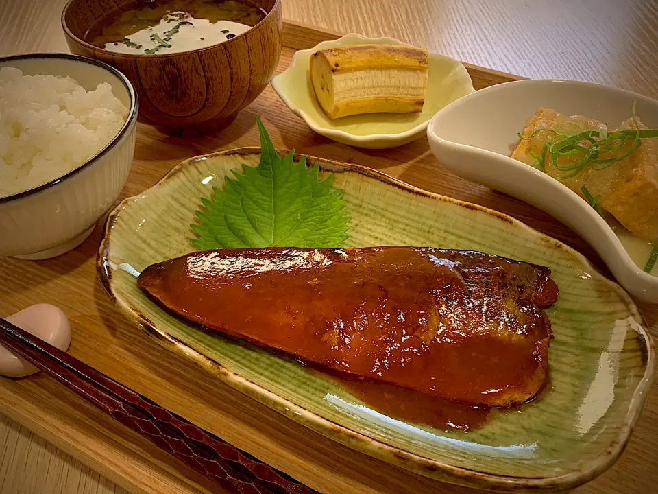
Query: Is the breadth of the shiso leaf at <273, 206> smaller than 1 inch?
Result: Nope.
Query: From the camera, how far is the simmered mackerel fillet at <378, 312>? (Unit: inches) Just the number.
Result: 10.3
Query: Which is of larger size, the white ceramic bowl at <371, 124> or the simmered mackerel fillet at <378, 312>?
Result: simmered mackerel fillet
